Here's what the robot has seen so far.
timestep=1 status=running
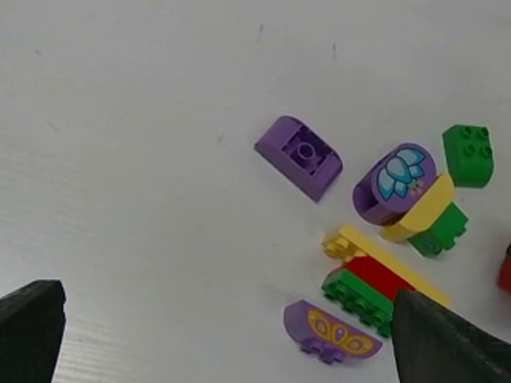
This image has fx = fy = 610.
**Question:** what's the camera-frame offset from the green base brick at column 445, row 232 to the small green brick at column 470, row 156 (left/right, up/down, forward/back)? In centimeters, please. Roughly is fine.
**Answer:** right 3 centimeters, then up 6 centimeters, then forward 4 centimeters

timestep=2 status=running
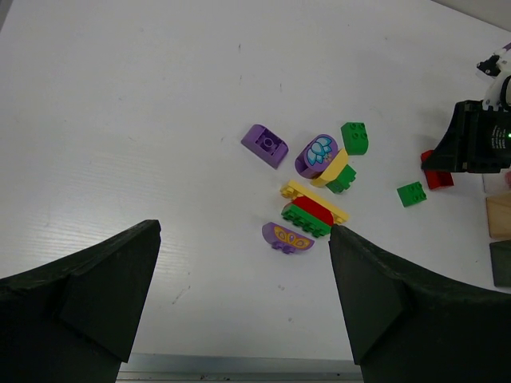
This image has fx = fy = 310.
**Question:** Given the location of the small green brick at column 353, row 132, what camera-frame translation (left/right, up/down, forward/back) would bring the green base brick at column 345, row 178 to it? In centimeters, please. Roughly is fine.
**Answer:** right 3 centimeters, then up 7 centimeters, then forward 4 centimeters

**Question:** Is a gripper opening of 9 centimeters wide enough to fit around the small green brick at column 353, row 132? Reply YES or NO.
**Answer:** YES

